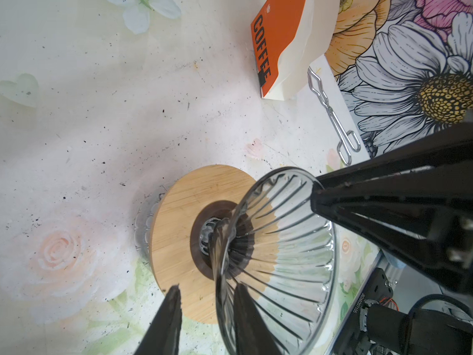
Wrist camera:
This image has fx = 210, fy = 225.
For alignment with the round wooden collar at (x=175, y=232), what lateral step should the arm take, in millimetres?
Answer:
left by 23 mm
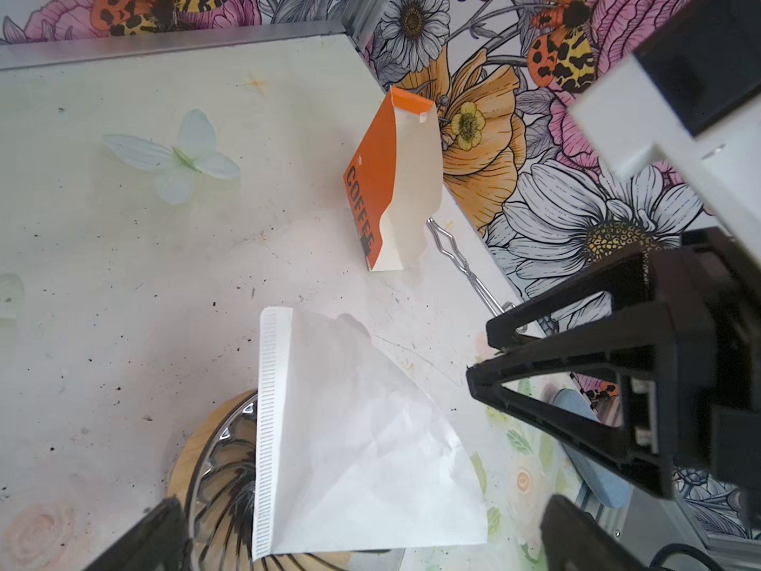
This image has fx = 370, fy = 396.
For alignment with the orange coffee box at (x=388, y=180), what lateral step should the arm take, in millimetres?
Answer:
right by 27 mm
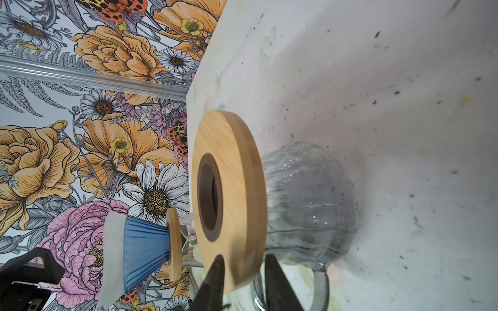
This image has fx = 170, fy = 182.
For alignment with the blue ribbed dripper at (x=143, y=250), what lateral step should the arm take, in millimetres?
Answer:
left by 128 mm
